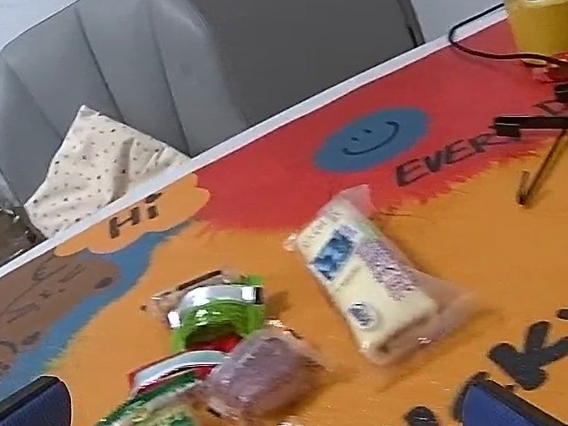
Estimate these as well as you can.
<question>In standard image coordinates, where y grows downward, which of the long pale packet seen at [370, 280] or the brown bar has the larger y value?</question>
<answer>the brown bar</answer>
<question>Moving sideways, through which edge could the yellow tape roll leave the frame after the shorter trip: left or right?</question>
<answer>right</answer>
<question>Suppose the long pale packet seen at [370, 280] is centered in the frame; which way should the camera turn to center the yellow tape roll instead, left or right?</question>
<answer>right</answer>
<question>Turn this photo 90° to the right: does the brown bar end up above or below the long pale packet seen at [370, 280]?</question>
<answer>above</answer>
<question>If the camera's view of one object were obstructed by the other after lining them up, which would be getting obstructed, the brown bar or the yellow tape roll?</question>
<answer>the yellow tape roll</answer>
<question>Scrolling through this picture from its upper end, which of the yellow tape roll or the long pale packet seen at [370, 280] do you come across first?</question>
<answer>the yellow tape roll</answer>
